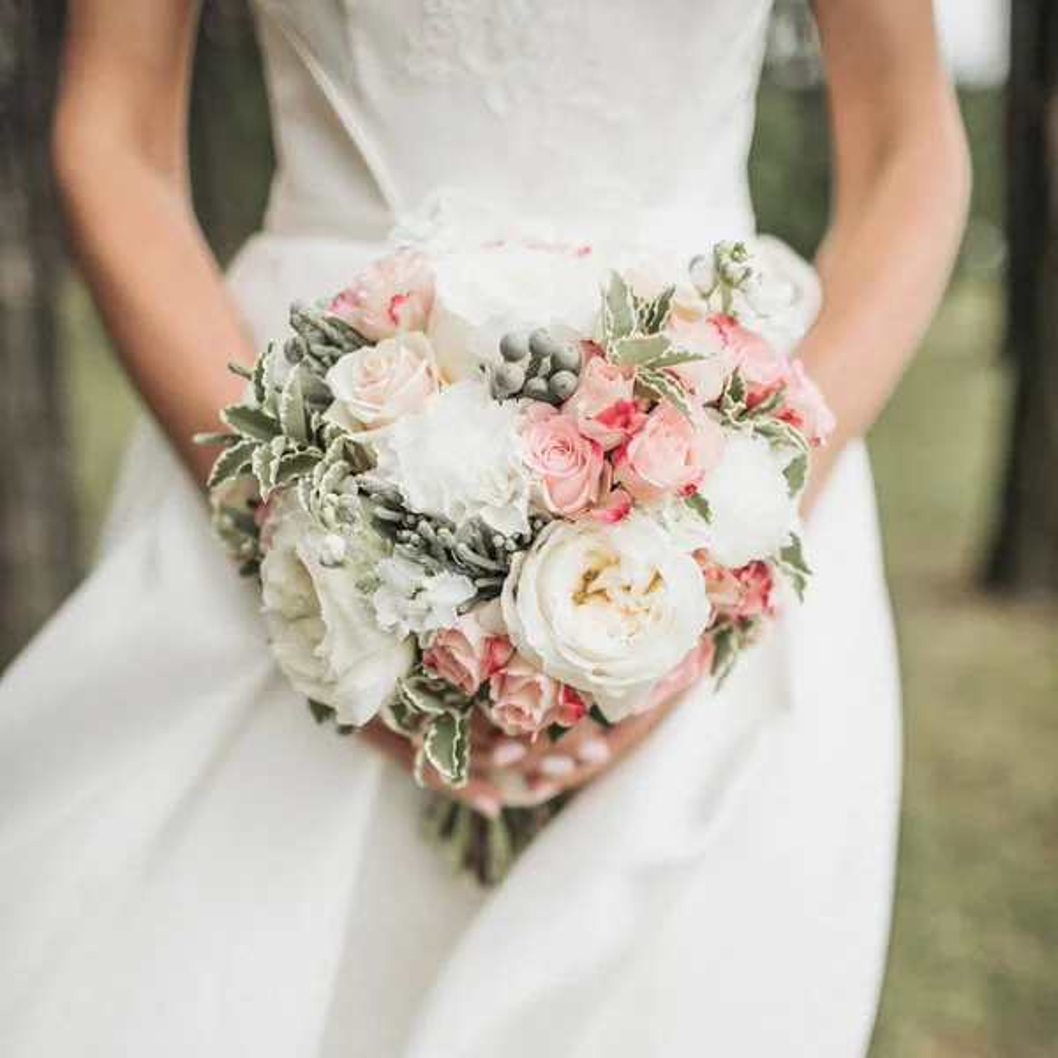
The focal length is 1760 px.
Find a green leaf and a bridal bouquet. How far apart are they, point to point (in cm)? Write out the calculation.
Green leaf: at (293, 408), depth ≈ 74.9 cm
Bridal bouquet: at (521, 496), depth ≈ 71.0 cm
Gap across the image ≈ 10.4 cm
Depth gap = 74.9 - 71.0 = 3.9 cm
Distance = √(gap across the image² + depth gap²) = √(10.4² + 3.9²) = 11.1 cm
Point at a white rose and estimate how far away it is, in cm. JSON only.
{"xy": [328, 618], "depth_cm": 73.2}
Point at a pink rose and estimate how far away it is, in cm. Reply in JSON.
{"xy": [669, 454], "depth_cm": 71.2}
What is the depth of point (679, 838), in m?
0.839
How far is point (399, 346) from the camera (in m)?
0.746
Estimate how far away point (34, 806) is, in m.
0.857
